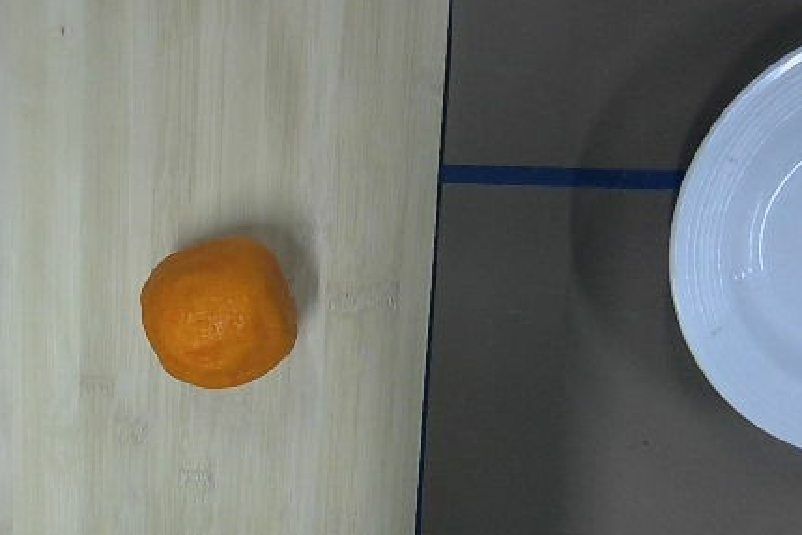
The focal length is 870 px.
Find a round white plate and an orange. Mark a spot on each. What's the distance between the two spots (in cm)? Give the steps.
Round white plate: pixel (786, 212), depth ≈ 45.5 cm
Orange: pixel (219, 315), depth ≈ 40.3 cm
Offset in the image plane ≈ 29.7 cm
Depth offset = 45.5 - 40.3 = 5.2 cm
Distance = √(offset in the image plane² + depth offset²) = √(29.7² + 5.2²) = 30.2 cm
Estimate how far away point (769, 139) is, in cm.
43.0
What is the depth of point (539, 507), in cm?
49.2
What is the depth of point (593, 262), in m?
0.47
